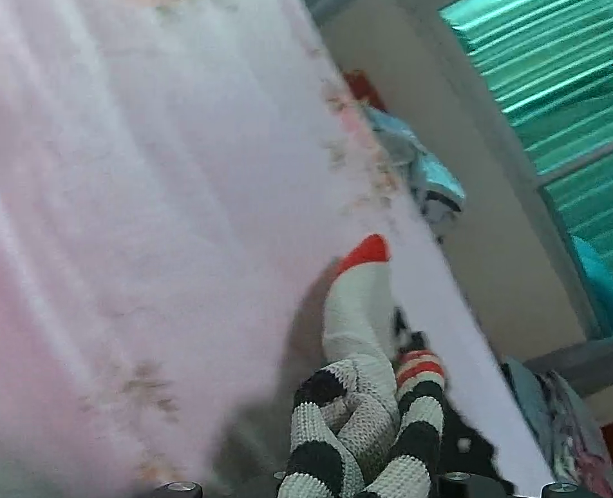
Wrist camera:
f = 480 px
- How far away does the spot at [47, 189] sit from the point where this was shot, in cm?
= 13.3
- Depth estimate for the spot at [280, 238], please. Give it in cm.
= 23.7
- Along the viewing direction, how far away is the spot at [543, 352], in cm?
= 185.5
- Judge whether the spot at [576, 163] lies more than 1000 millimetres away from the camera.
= Yes.
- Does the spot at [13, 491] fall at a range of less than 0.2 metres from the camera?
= Yes.
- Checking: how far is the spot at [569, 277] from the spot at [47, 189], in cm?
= 200.6
